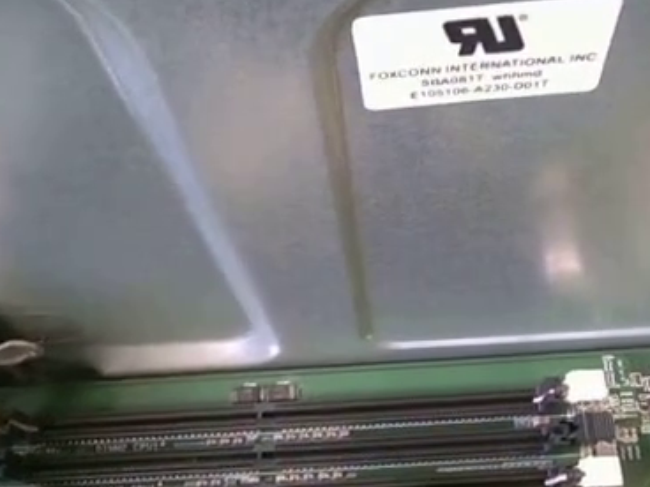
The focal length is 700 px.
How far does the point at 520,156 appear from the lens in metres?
0.10

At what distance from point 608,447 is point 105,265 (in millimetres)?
113

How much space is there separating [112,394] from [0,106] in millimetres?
106

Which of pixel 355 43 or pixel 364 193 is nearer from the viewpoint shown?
pixel 355 43

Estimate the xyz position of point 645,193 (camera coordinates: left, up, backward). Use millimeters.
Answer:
(-53, 8, -112)

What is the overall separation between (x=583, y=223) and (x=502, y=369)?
6.4 centimetres

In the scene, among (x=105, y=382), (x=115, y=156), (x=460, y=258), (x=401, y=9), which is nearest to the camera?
(x=401, y=9)

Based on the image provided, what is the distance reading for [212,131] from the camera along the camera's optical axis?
0.10 meters

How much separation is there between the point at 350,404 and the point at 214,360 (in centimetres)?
3.7

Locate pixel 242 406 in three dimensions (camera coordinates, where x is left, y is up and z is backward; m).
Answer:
(0.021, -0.042, -0.178)

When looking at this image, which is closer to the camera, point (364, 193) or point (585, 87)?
point (585, 87)

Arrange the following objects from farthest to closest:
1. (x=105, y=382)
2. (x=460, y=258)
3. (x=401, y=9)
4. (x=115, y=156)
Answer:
(x=105, y=382) → (x=460, y=258) → (x=115, y=156) → (x=401, y=9)

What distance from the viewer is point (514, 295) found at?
5.81 inches

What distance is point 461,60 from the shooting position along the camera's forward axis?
0.276ft

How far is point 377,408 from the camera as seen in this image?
17.4 cm

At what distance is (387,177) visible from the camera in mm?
106

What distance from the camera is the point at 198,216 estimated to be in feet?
0.39

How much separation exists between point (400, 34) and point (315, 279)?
0.215ft

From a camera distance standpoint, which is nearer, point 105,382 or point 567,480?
point 567,480

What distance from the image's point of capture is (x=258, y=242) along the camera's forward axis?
0.12m

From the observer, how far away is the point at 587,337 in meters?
0.17

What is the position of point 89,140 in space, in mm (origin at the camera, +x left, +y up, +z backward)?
(33, 14, -102)

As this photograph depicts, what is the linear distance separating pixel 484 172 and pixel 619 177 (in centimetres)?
2.2
